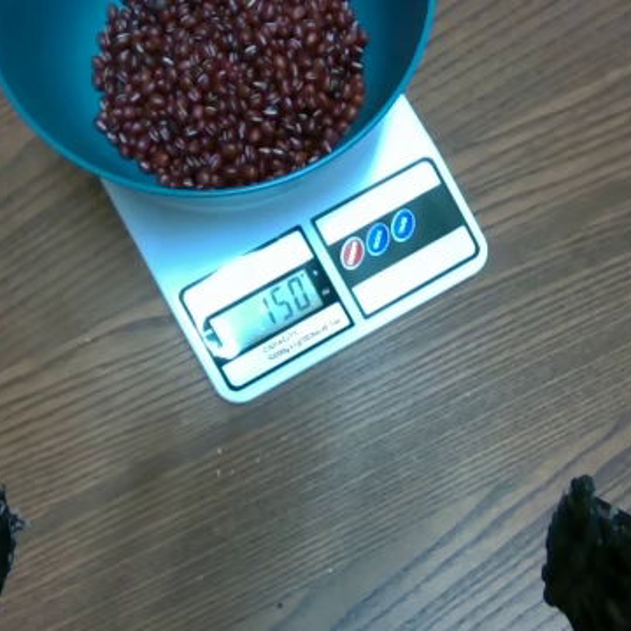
Relative to the gripper, the blue bowl at (35, 32) is on the left.
Counting only the direction the gripper points, the white scale at (290, 269) is ahead of the jaw tips by 18.8 centimetres.
Along where the gripper points, the separation between its tips and the blue bowl at (35, 32) is 18.5 centimetres.
In the wrist view, the vertical jog that puts the tool tip in line with the blue bowl at (35, 32) is 7.5 centimetres up.
